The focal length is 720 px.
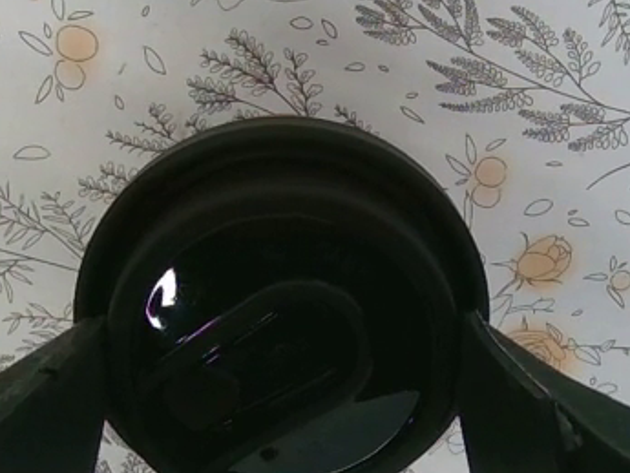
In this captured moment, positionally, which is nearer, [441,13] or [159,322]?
[159,322]

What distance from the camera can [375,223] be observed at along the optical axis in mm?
131

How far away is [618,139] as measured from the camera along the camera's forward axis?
0.782 ft

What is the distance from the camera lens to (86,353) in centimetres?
12.7

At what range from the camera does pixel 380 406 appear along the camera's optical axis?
146 millimetres

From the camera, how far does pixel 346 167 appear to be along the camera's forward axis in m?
0.14

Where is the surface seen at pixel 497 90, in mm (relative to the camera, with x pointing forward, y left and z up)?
(231, -58, 47)

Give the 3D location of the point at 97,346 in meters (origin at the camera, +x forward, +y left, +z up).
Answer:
(0.134, 0.041, -0.021)

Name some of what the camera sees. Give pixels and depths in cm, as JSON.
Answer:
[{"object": "black lid", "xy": [262, 289], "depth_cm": 13.3}]

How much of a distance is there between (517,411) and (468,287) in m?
0.04

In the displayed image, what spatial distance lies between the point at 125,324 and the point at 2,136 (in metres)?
0.12

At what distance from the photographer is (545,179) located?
242 mm

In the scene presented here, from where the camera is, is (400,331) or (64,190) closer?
(400,331)

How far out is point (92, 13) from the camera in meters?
0.22

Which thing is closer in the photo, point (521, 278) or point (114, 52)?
point (114, 52)

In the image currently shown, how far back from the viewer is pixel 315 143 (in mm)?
136

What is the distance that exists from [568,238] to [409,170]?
131 mm

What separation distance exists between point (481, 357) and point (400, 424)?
0.03 m
